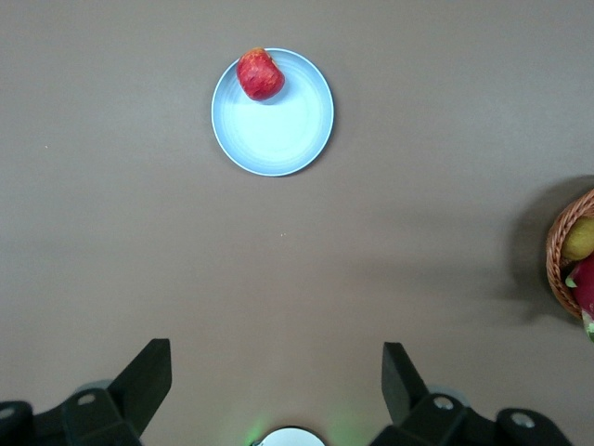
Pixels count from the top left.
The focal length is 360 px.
| the apple at (261, 74) compared to the spot at pixel (31, 268), nearer | apple at (261, 74) |
| viewer distance to the spot at pixel (289, 417) (cm) | 70 |
| farther item, the spot at pixel (206, 281) vs the spot at pixel (334, 45) | spot at pixel (206, 281) |
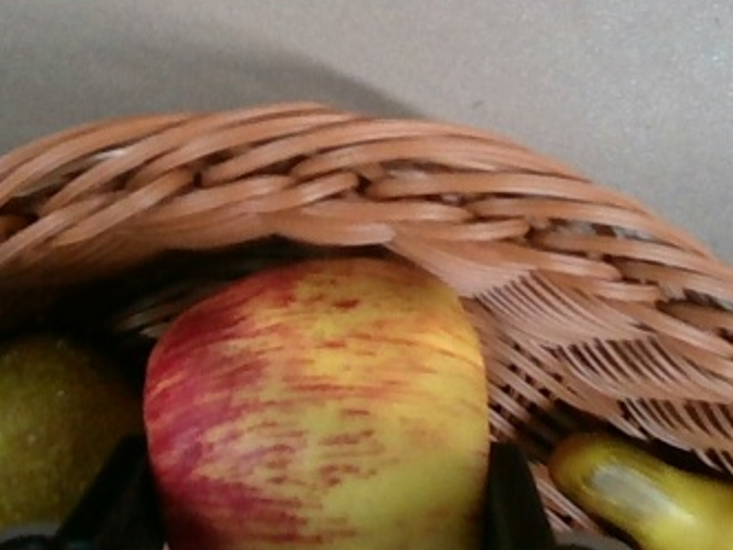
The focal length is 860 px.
| the red-and-yellow apple at (319, 458) compared to the spot at pixel (572, 27), nearer | red-and-yellow apple at (319, 458) |
| viewer distance to the spot at pixel (330, 332) (cm) | 13 |
| farther item, the spot at pixel (522, 299) vs the spot at pixel (80, 478) | spot at pixel (522, 299) |
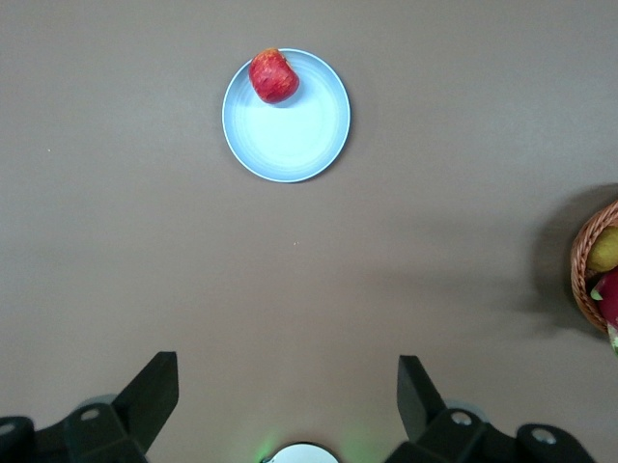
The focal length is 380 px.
| the apple at (273, 76) compared to the spot at pixel (78, 114), nearer | apple at (273, 76) |
| viewer distance to the blue plate at (298, 134) (cm) | 59 |
